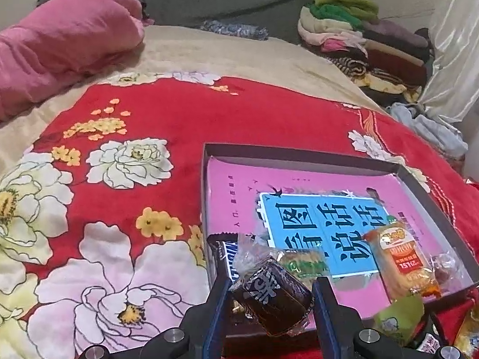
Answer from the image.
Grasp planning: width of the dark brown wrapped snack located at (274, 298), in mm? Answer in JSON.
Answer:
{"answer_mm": 33}
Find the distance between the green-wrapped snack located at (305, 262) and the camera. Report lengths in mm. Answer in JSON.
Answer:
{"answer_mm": 208}
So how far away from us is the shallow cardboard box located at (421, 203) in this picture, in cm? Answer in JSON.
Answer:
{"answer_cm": 35.6}
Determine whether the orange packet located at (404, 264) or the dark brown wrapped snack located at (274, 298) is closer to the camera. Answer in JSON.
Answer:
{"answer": "dark brown wrapped snack"}
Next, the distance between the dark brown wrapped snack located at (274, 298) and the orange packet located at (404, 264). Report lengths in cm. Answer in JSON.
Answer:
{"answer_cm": 17.3}
